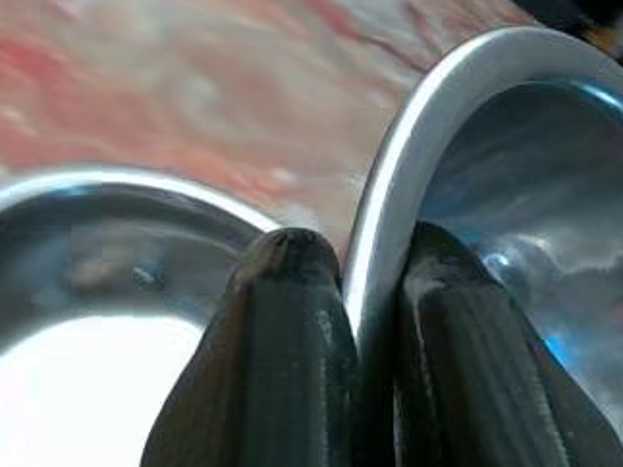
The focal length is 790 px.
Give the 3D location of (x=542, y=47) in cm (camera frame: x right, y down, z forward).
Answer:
(3.9, -3.1, 13.0)

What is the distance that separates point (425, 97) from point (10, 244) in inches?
6.03

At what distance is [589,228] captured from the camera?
16.5 cm

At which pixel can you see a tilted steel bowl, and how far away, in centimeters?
[616, 298], 17.0 centimeters

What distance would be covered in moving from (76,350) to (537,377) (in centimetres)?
19.2

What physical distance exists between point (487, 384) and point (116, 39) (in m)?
0.34

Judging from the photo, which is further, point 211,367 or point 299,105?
point 299,105

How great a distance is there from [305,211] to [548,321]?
8.28 inches

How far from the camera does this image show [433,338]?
0.07 meters

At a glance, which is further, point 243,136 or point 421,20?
point 421,20

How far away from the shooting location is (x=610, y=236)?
0.546ft

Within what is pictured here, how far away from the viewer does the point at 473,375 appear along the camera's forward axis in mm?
68

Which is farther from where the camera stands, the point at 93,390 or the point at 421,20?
the point at 421,20

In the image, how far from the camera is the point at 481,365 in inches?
2.68

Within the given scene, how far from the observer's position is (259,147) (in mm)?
386

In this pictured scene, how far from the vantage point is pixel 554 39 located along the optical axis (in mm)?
133

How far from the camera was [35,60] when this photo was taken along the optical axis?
0.33 metres

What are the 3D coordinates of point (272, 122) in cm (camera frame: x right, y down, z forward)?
(-2.0, -5.8, 40.8)
